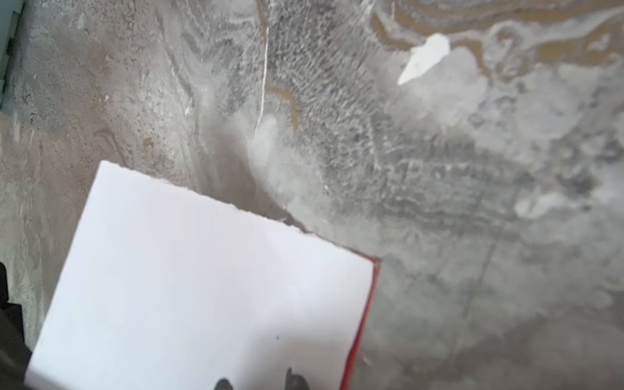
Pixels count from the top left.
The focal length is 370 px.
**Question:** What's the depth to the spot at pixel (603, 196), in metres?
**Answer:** Roughly 0.071 m.

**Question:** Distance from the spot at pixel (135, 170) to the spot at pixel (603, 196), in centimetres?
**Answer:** Roughly 15.6 cm.

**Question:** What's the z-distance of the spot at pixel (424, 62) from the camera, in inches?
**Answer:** Roughly 3.6 in.

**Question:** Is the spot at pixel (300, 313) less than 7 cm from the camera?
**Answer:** No.

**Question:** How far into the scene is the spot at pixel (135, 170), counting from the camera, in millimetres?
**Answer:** Roughly 158 mm.

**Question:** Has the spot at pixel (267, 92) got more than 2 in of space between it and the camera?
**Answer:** Yes.

